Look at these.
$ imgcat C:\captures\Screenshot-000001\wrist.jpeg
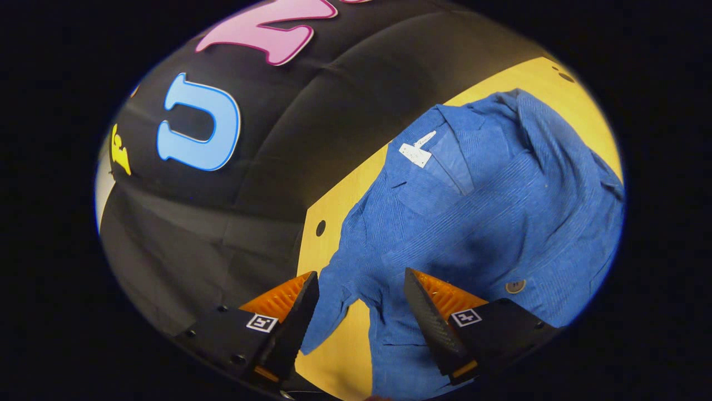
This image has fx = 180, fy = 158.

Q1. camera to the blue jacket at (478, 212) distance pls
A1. 0.165 meters

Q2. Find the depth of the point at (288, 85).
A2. 0.256 meters

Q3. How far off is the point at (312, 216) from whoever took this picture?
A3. 0.597 meters

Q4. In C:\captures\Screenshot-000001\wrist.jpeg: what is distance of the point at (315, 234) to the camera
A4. 0.518 meters

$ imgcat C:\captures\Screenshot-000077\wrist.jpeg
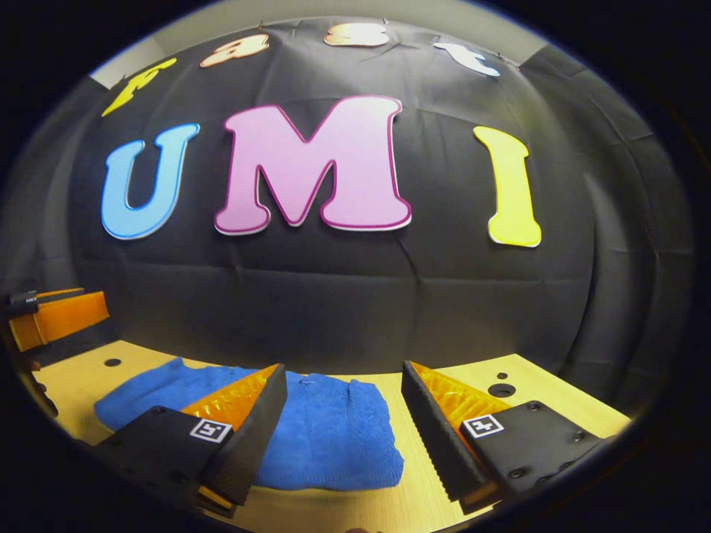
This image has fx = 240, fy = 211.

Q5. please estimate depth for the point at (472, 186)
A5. 0.398 meters

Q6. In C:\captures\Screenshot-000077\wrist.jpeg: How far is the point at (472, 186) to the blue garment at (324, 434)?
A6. 0.524 meters

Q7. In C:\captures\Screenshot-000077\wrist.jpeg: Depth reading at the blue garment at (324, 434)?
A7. 0.224 meters

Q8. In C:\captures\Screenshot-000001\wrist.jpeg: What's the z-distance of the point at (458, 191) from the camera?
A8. 0.205 meters

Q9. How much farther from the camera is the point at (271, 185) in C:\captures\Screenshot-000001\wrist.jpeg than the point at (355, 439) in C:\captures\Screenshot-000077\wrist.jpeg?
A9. 0.304 meters

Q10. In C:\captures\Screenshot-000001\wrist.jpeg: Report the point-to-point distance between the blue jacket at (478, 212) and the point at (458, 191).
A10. 0.050 meters

